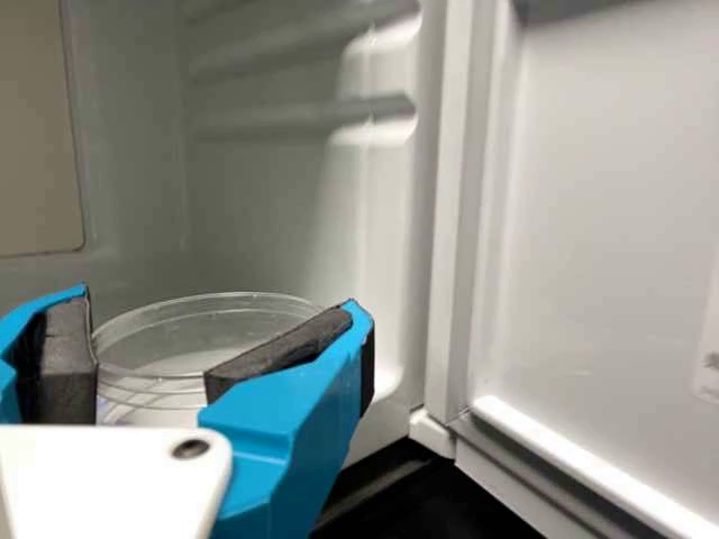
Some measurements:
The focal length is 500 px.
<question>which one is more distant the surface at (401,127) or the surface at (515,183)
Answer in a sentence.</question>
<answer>Between the surface at (401,127) and the surface at (515,183), the object deeper in the scene is the surface at (401,127).</answer>
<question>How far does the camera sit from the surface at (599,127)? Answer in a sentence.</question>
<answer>The camera's distance to the surface at (599,127) comes out to 164 mm.</answer>
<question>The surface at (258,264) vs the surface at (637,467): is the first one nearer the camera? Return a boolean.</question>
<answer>false</answer>
